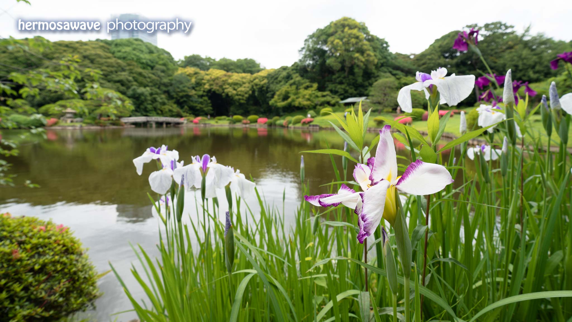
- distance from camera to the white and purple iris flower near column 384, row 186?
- about 34.1 cm
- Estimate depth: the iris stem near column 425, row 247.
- about 41.2 cm
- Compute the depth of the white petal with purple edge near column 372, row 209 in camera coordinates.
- about 34.1 cm
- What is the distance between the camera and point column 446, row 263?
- about 46.8 cm
